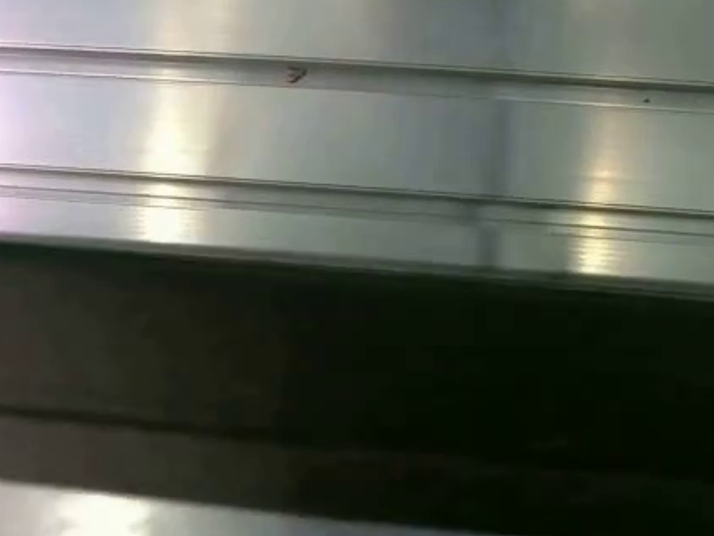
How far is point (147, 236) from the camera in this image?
0.215m

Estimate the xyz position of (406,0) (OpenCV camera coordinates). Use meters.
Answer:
(0.016, -0.087, 0.220)

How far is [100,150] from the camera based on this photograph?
21.5 cm

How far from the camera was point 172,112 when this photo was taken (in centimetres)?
21.7

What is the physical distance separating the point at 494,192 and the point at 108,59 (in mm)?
134

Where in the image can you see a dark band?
[298, 368]

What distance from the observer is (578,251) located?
0.219 metres

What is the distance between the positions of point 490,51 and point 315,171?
6.8 centimetres

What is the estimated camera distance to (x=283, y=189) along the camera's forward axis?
0.716 feet

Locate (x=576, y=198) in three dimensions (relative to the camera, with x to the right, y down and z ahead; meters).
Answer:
(0.069, -0.022, 0.219)

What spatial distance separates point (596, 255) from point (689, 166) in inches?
1.61

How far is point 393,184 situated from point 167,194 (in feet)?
0.243

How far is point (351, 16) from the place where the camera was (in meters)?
0.220

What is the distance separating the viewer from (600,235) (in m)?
0.219

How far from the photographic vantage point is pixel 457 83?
0.724 ft
